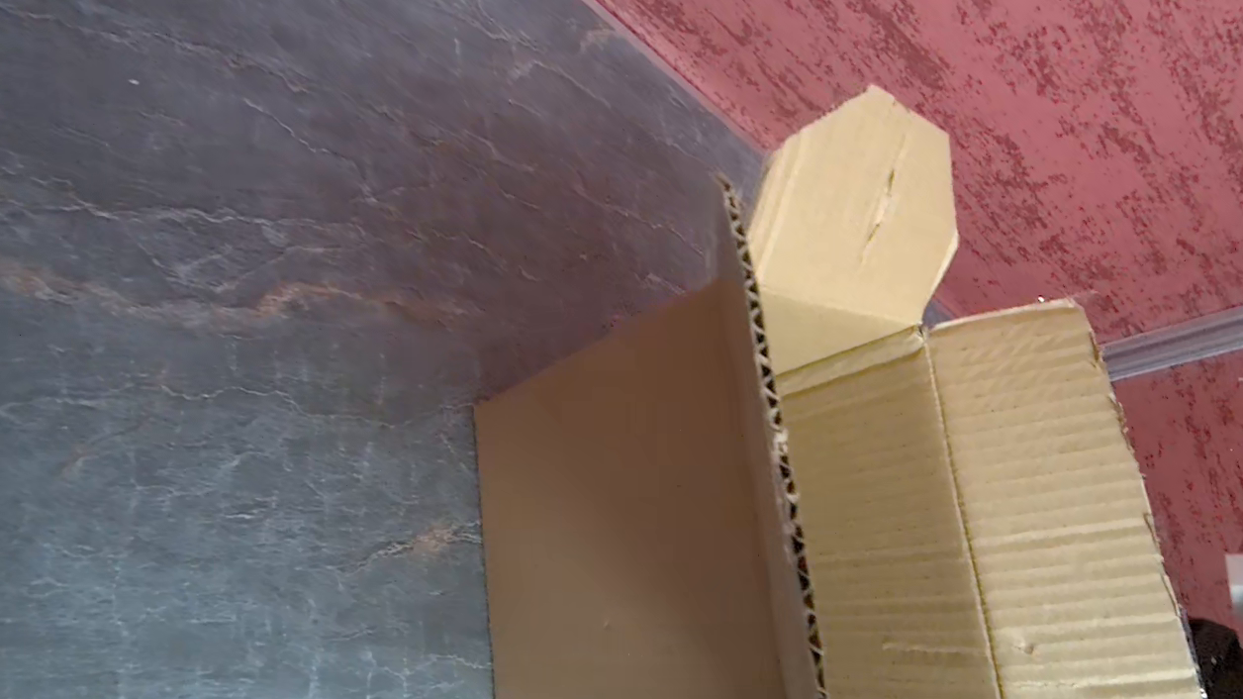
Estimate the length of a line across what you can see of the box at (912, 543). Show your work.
Physical span ≈ 26.5 cm
Edges: (493, 637), (1143, 492)
Span in pixels = sqrt((1143 - 493)^2 + (637 - 492)^2) = 666 px
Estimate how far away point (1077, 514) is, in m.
0.259
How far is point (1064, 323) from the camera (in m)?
0.273
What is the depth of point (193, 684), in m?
0.227
